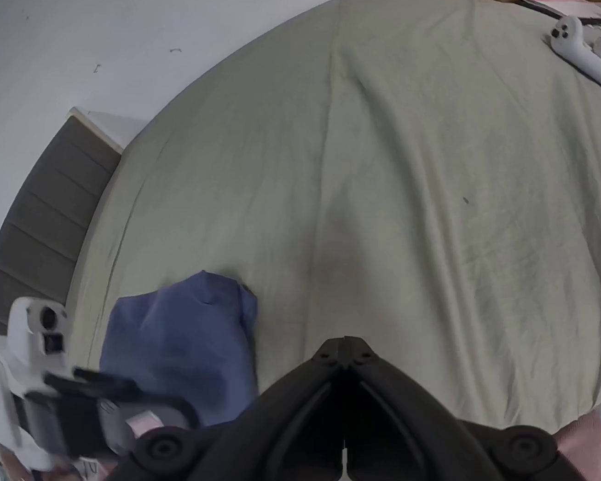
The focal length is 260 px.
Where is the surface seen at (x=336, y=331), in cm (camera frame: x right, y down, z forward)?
(2.4, 6.5, 18.0)

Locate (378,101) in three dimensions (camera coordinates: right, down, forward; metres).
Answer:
(0.085, -0.161, 0.263)

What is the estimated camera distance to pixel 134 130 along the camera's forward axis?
42.13 inches

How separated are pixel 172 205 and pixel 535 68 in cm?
55.6

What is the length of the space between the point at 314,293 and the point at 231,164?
0.800 feet

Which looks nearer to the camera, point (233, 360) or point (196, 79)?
point (233, 360)

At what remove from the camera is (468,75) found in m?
0.218

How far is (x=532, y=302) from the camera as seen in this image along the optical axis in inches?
4.54

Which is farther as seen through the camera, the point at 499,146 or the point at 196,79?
the point at 196,79

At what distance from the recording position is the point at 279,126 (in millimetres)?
342

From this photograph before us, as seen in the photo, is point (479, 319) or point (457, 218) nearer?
point (479, 319)

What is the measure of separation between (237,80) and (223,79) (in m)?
0.124

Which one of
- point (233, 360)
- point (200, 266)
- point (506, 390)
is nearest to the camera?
point (506, 390)

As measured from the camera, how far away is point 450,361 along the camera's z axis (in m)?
0.131

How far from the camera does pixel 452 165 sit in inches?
7.28

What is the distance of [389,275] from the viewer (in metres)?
0.176

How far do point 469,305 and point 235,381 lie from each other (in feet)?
0.623

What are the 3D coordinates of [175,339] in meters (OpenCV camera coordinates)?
(-0.129, 0.099, 0.237)

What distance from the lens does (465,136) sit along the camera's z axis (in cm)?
18.8

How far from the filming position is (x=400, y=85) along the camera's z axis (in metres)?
0.260

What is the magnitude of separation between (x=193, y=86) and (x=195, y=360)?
98.8 centimetres

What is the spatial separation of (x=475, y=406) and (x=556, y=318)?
75mm

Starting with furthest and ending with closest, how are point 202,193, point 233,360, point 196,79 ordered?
point 196,79
point 202,193
point 233,360
